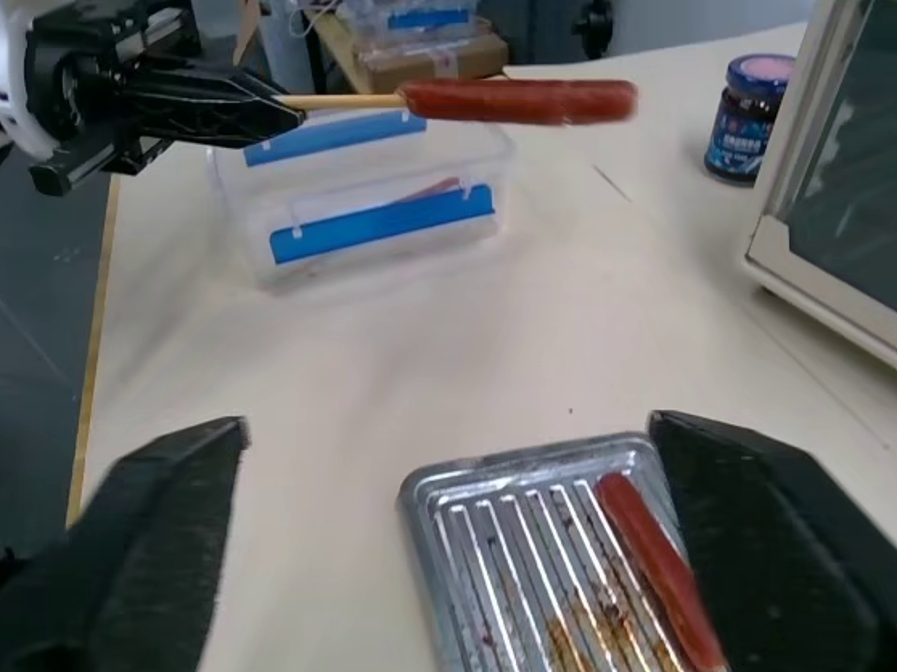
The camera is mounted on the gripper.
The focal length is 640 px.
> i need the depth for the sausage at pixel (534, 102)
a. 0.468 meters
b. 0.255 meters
b. 0.255 meters
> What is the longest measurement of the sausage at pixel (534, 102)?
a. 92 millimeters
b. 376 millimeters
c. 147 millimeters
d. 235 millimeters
a. 92 millimeters
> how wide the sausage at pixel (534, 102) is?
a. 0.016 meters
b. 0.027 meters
a. 0.016 meters
